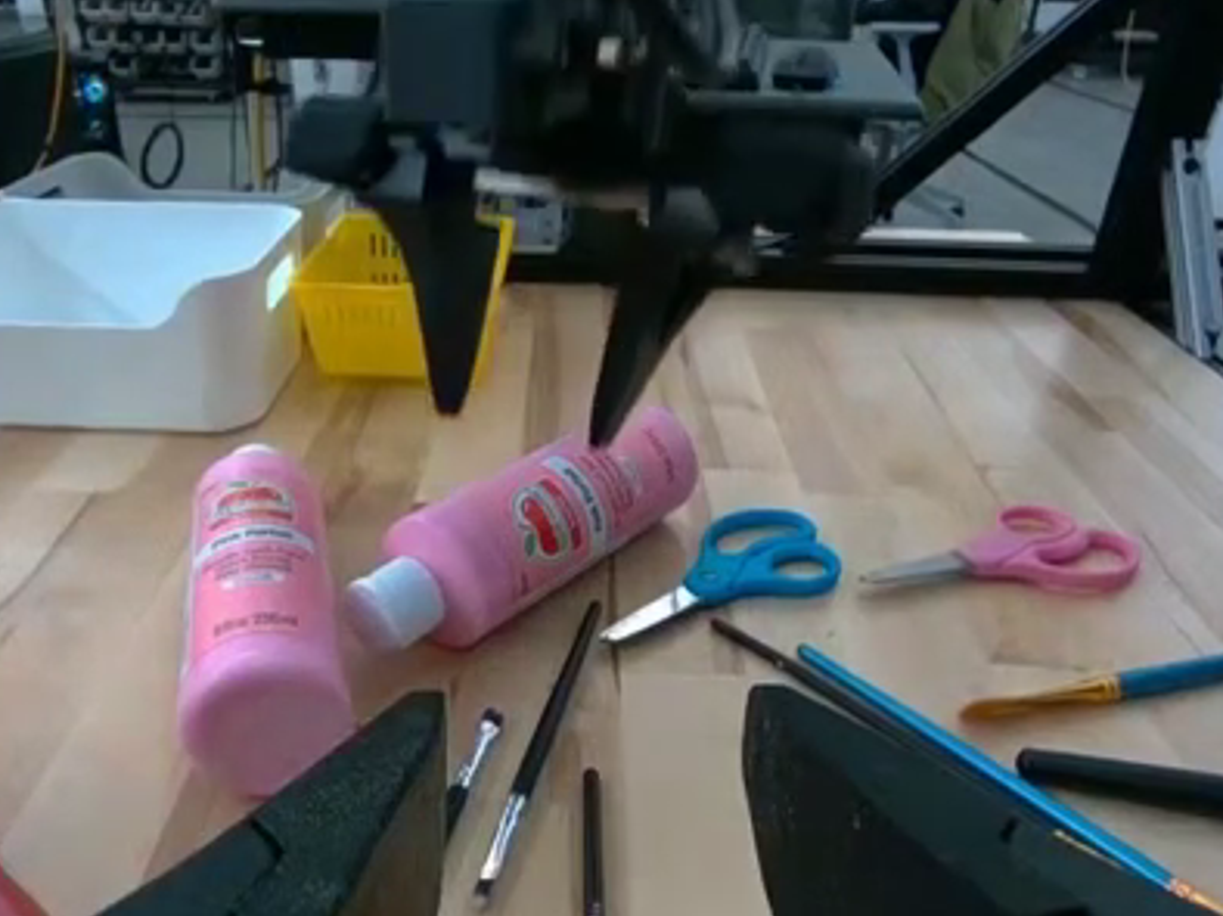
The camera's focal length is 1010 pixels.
Q: Suppose the camera faces due south. Is the blue scissors at (x=752, y=572) on the east or west side of the white cap at (x=392, y=600)?
A: west
Q: Setting something down next to the blue scissors at (x=752, y=572) but not between the blue scissors at (x=752, y=572) and the white cap at (x=392, y=600), which side of the blue scissors at (x=752, y=572) should it go, right or left?
A: right
